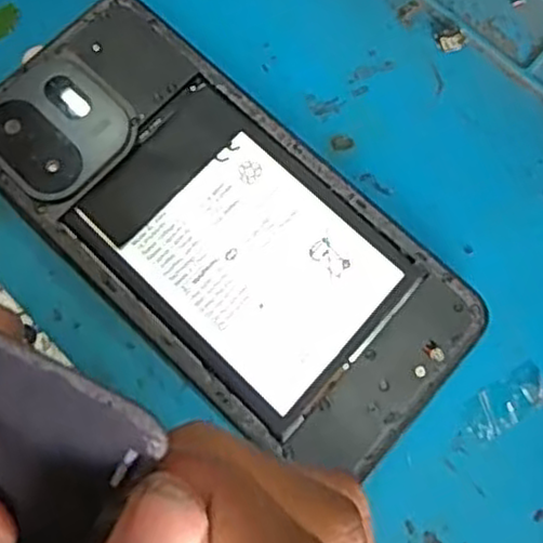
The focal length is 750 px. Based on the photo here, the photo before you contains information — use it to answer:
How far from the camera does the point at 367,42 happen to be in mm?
248

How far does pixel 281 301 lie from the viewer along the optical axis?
22.4 centimetres

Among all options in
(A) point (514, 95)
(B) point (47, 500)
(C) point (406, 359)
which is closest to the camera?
(B) point (47, 500)

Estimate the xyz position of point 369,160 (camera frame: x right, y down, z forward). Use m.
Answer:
(0.032, -0.037, 0.241)

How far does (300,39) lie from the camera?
248mm

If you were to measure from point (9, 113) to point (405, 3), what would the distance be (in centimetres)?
13.8

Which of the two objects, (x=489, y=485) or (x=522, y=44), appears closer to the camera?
(x=489, y=485)

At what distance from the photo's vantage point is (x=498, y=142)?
0.242m

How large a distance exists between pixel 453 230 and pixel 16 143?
14.0 centimetres

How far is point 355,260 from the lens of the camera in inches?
8.89

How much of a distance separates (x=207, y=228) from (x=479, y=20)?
12.0cm

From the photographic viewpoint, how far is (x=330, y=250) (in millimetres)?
226

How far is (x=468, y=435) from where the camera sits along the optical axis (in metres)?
0.225

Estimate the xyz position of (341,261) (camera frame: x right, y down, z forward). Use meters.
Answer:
(0.021, -0.004, 0.226)

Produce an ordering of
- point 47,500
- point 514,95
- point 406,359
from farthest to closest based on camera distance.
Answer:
point 514,95 → point 406,359 → point 47,500

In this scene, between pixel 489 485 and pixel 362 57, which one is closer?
pixel 489 485

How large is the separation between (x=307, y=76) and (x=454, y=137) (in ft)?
0.175

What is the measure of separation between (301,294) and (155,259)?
45 millimetres

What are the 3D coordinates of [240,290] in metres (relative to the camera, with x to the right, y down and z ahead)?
(-0.009, 0.005, 0.224)

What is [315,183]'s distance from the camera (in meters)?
0.231

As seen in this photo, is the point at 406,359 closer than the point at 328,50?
Yes

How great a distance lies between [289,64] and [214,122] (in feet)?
0.118

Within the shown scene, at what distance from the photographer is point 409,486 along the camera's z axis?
22.1cm
